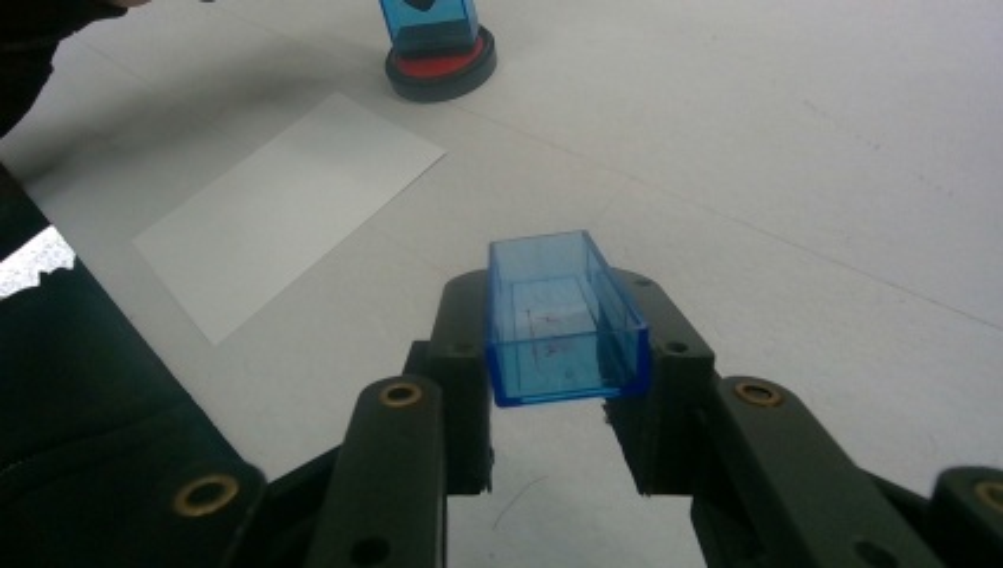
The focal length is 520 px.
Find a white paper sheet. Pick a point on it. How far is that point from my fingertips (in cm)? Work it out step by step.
Where the fingertips would meet: pixel (541, 313), depth ≈ 11.2 cm
White paper sheet: pixel (249, 233), depth ≈ 26.7 cm
Ahead = object depth - fingertip depth = 26.7 - 11.2 = 15.5 cm
Right of the fingertips ≈ -14.0 cm
Down from the fingertips ≈ -3.3 cm
Distance = sqrt(ahead^2 + right^2 + down^2) = sqrt(15.5^2 + (-14.0)^2 + (-3.3)^2) = 21.1 cm
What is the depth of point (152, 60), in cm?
39.7
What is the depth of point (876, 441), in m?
0.161
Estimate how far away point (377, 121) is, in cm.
30.2
